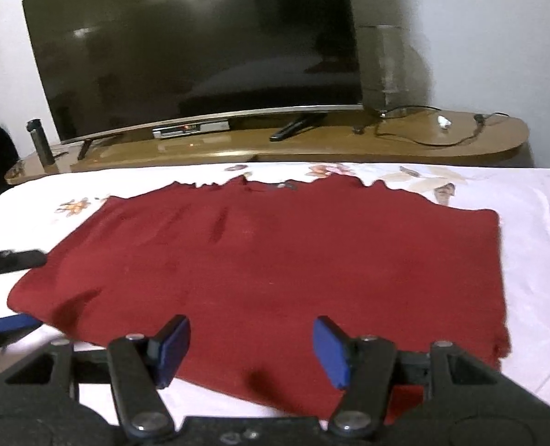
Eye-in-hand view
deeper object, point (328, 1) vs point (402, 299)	point (328, 1)
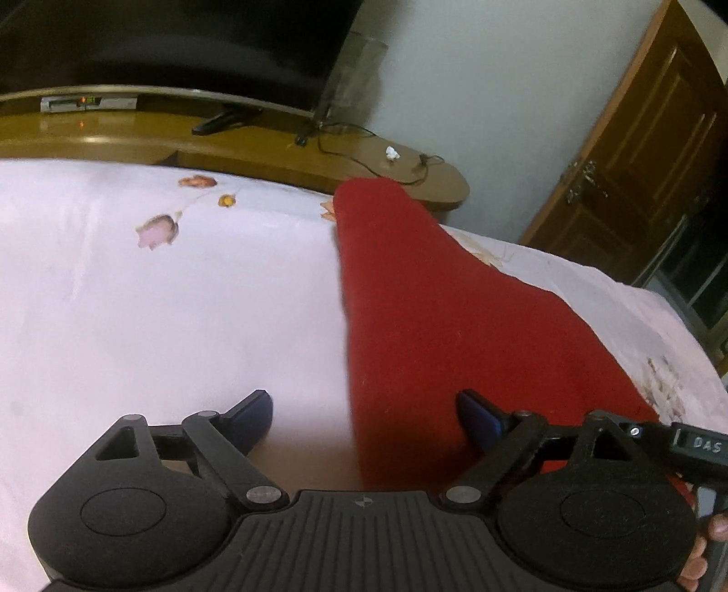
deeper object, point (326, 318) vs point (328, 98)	point (328, 98)
